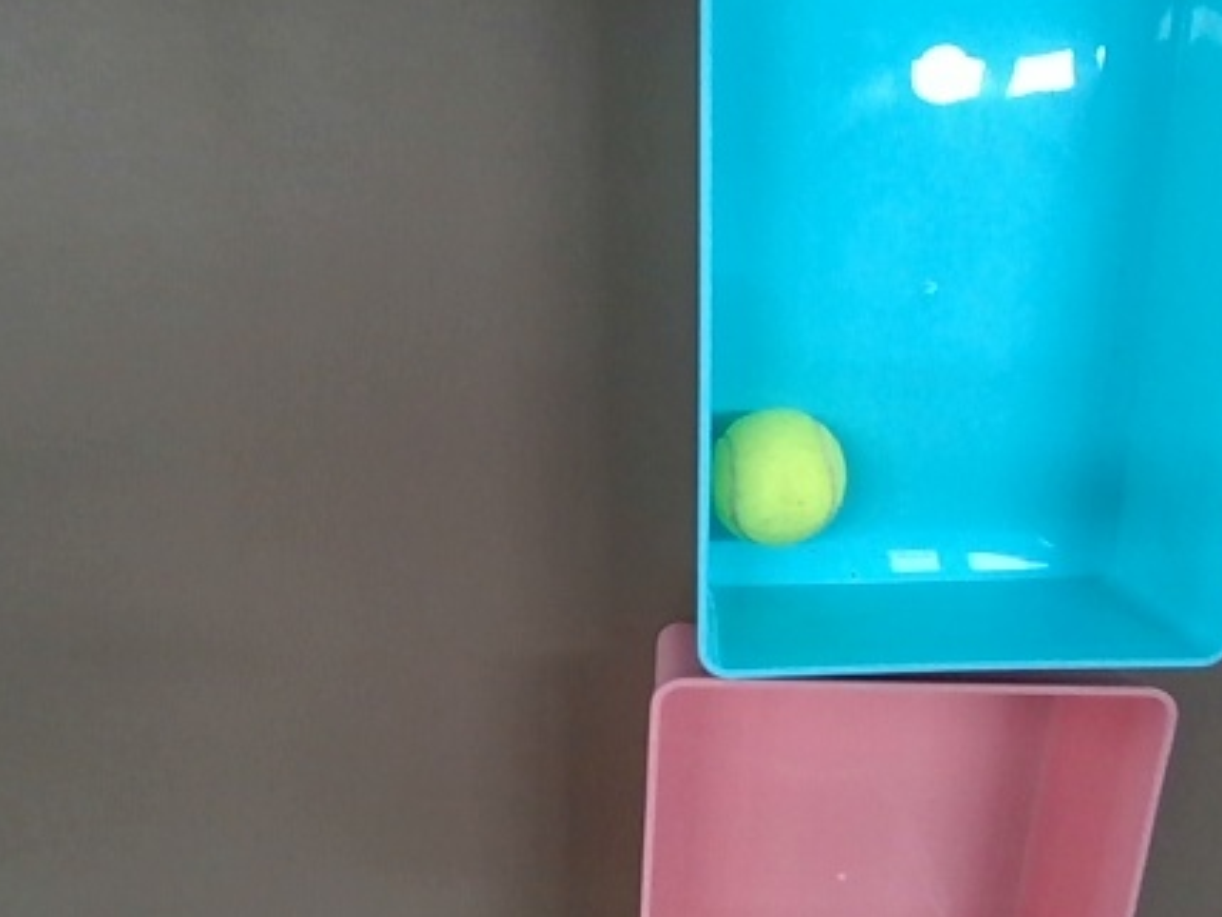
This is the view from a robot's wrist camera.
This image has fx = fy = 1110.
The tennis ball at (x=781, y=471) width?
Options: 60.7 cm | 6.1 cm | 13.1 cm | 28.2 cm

6.1 cm

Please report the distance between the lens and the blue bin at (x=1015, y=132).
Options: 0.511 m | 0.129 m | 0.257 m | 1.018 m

0.511 m

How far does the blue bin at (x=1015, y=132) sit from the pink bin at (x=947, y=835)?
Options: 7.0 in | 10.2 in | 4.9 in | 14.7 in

14.7 in

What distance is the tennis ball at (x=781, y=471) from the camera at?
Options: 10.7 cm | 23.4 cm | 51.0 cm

51.0 cm

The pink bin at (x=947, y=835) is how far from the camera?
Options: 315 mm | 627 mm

627 mm

